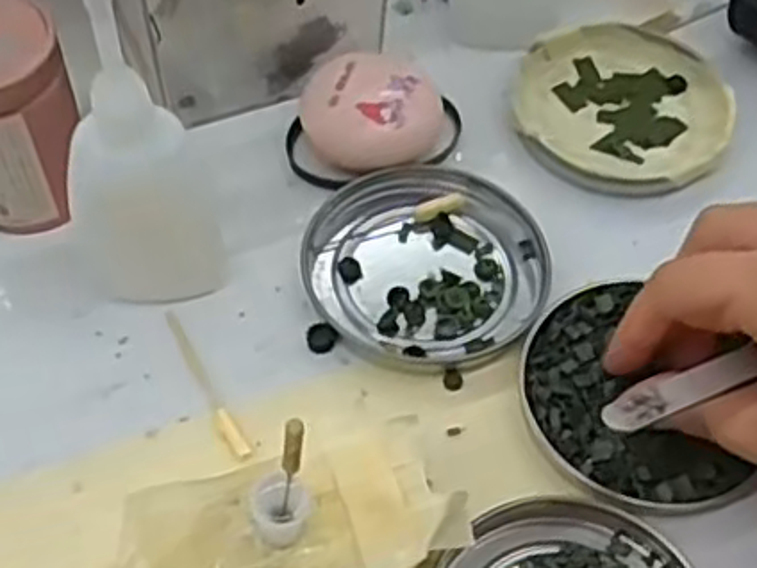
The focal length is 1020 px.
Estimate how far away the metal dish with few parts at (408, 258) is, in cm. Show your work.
Opposite edges: (299, 268), (551, 268)
Real span ≈ 8.4 cm
Span in pixels = 551 - 299 = 252 px
Depth = focal length * real span / span in pixels = 1020 * 8.4 / 252 = 34.0 cm
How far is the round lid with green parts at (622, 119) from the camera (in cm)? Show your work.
Opposite edges: (510, 109), (735, 109)
Real span ≈ 8.4 cm
Span in pixels = 735 - 510 = 225 px
Depth = focal length * real span / span in pixels = 1020 * 8.4 / 225 = 38.1 cm
